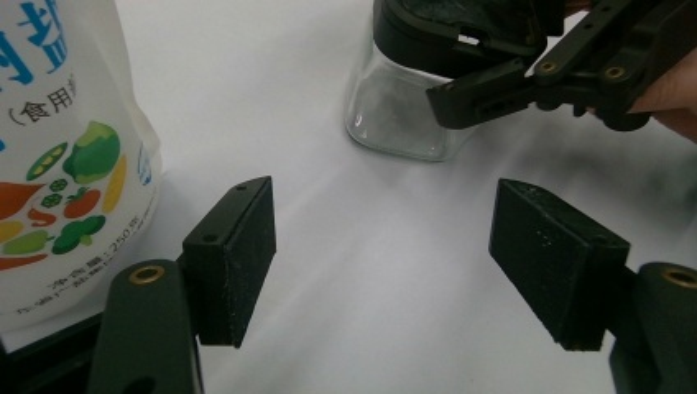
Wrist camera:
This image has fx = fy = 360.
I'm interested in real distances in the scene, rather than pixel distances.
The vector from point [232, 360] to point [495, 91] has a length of 161 mm.
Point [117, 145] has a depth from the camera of 109 mm.
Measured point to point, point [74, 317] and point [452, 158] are 206 mm apart.
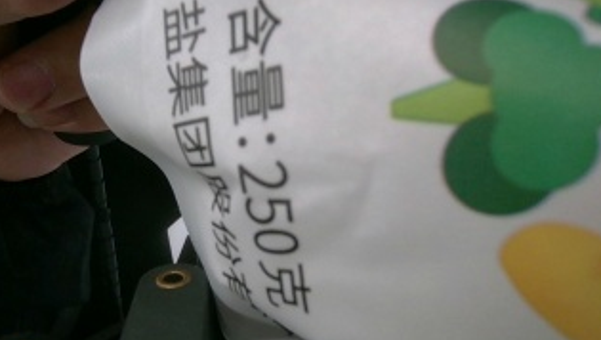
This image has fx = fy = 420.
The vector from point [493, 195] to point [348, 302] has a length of 26 mm.
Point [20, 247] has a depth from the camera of 143 mm.
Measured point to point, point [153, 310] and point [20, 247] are 101 mm apart.
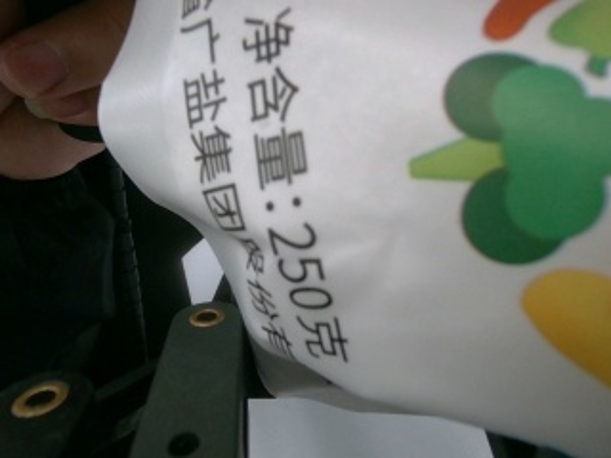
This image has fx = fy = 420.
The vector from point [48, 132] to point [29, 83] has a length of 33 mm.
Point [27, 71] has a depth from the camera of 109 mm.
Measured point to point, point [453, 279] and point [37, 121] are 143 mm apart.
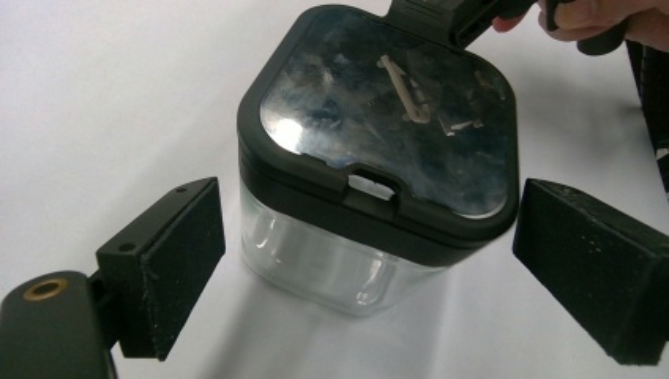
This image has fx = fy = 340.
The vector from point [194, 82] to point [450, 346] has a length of 192 mm.
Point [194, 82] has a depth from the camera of 199 mm.
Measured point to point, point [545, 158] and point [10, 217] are 291 mm apart.
